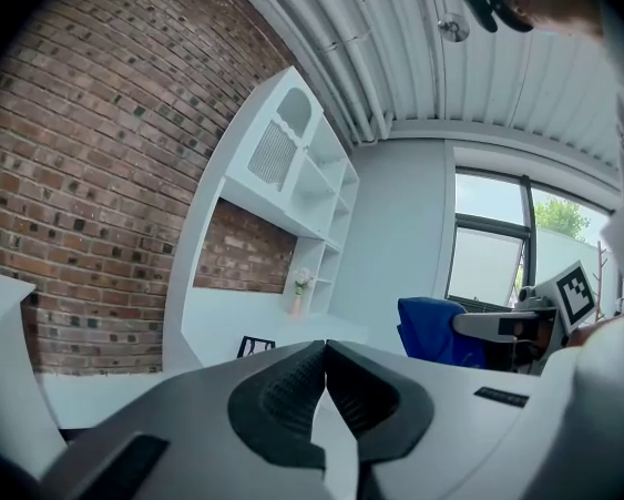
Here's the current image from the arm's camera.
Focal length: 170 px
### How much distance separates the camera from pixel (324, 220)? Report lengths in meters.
1.077

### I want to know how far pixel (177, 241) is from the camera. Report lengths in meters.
0.647

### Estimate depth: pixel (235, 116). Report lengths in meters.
0.663

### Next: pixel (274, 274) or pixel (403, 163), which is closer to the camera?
pixel (274, 274)

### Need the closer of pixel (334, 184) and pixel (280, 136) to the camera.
pixel (280, 136)

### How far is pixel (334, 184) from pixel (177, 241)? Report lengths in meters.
0.968

